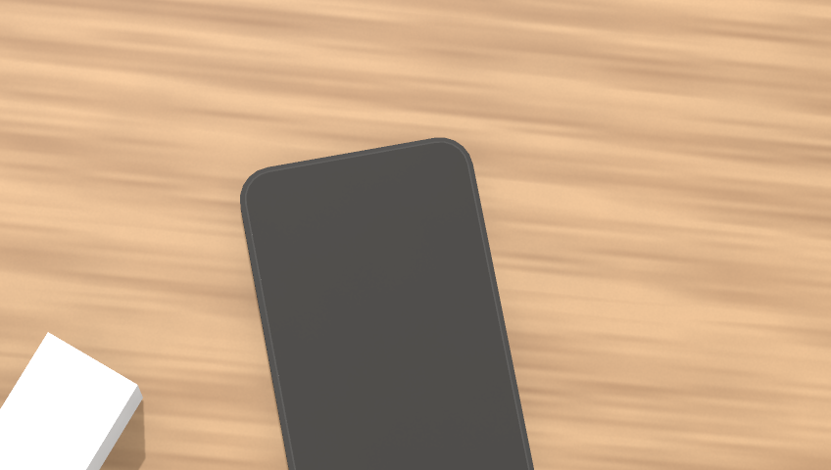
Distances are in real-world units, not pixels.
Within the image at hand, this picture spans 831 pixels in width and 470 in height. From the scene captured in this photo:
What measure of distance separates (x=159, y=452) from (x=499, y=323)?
11.1 centimetres

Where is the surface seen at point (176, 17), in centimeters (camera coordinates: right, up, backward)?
(-7.5, 6.9, -80.3)

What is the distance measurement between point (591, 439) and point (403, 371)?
0.062 m

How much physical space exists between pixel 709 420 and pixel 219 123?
0.586 ft

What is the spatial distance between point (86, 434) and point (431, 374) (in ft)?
0.356

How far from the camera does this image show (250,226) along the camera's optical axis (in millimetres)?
784

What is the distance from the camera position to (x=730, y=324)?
2.611 ft

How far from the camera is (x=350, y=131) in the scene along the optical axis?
0.800m

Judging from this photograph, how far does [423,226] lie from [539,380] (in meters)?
0.060

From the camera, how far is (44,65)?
31.40 inches

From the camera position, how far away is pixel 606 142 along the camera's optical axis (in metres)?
0.804

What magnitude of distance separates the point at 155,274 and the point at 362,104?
84 millimetres

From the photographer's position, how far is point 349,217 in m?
0.786

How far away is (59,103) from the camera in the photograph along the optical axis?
0.796 metres

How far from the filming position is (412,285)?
784mm

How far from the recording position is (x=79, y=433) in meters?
0.742

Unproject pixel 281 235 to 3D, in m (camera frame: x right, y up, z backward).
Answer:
(-0.041, 0.000, -0.784)

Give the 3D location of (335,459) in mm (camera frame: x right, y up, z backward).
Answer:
(-24, -68, -773)
